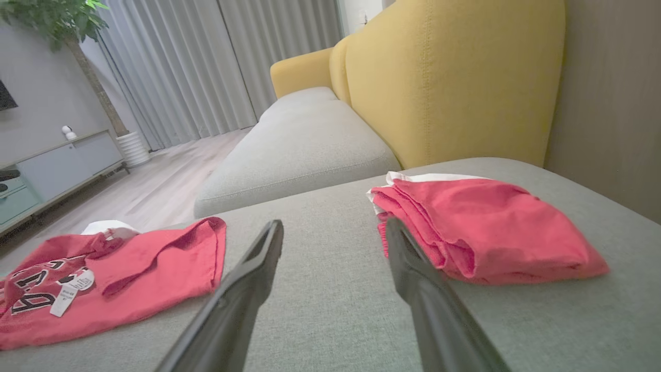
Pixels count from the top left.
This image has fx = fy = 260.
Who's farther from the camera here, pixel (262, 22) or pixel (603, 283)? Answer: The farther one is pixel (262, 22).
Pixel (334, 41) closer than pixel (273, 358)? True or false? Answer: false
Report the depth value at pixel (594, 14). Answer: 402 mm.
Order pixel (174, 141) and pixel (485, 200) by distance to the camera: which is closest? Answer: Pixel (485, 200), I think.
